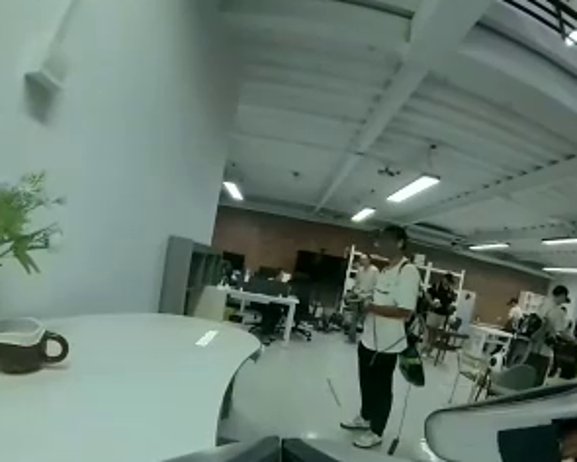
How far does the camera sit from the spot at <341, 122>?
Answer:
roughly 124.3 inches
How far does the camera sit from the spot at <186, 447>?
Answer:
roughly 10.9 inches
How far does the camera sit from the spot at <329, 36>?
Answer:
roughly 66.9 inches
How far does the camera sit from the spot at <53, 138>?
Answer:
roughly 23.8 inches
